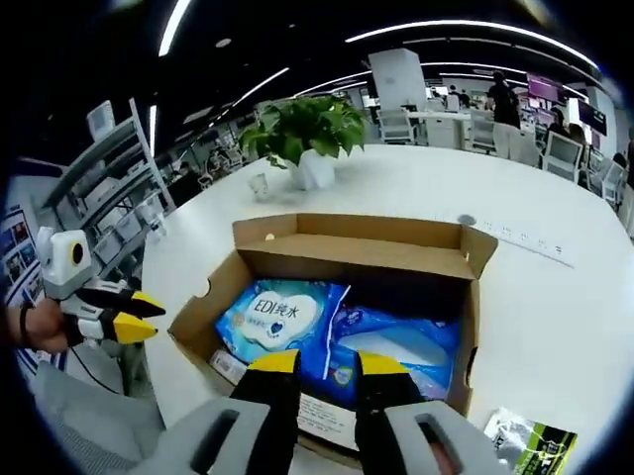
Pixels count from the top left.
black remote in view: False
the cardboard shoe box seen at 260,234 ↔ point 260,260 distance: 2.6 inches
depth of point 466,109: 129.2 inches
